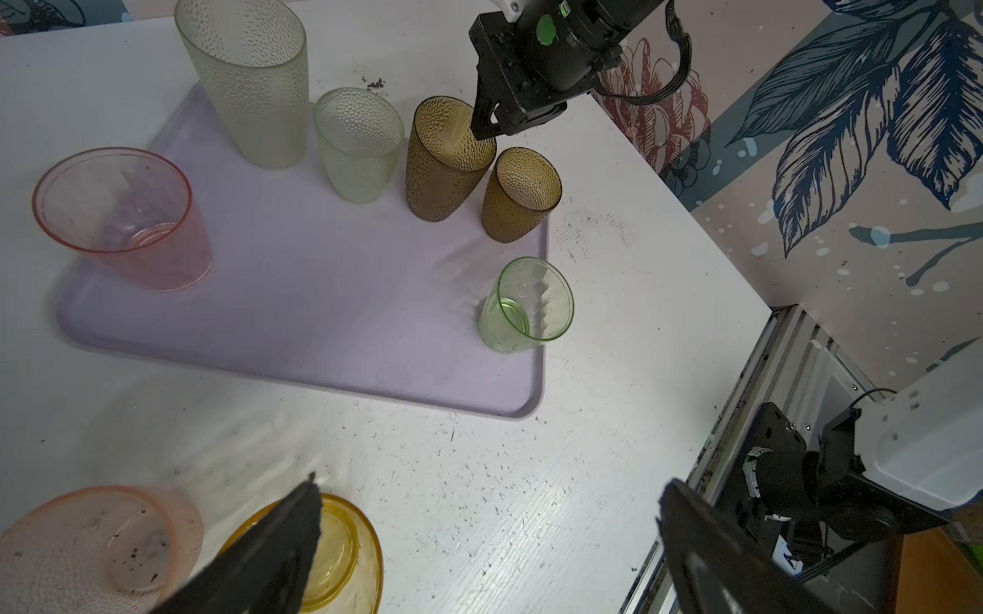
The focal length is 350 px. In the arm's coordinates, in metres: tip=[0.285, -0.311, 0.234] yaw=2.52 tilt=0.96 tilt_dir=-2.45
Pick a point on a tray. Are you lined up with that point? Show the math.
Tray: pixel (319, 330)
Going straight down, the gripper lands at: (393, 485)
Error right in the picture ~ -0.077 m
Error up in the picture ~ 0.114 m
Picture right, in the arm's axes = (cos(yaw), sin(yaw)) = (cos(2.52), sin(2.52)) = (-0.813, 0.582)
Picture up, in the arm's axes = (-sin(yaw), cos(yaw)) = (-0.582, -0.813)
Move = error right * picture right + error up * picture up = -0.077 * (-0.813, 0.582) + 0.114 * (-0.582, -0.813) = (-0.004, -0.137) m
Target = tip + move = (0.285, -0.311) + (-0.004, -0.137) = (0.281, -0.448) m
Length of the move = sqrt((-0.004)**2 + (-0.137)**2) = 0.137 m
Lined up (within 0.02 m)? 0.137 >= 0.02, so no
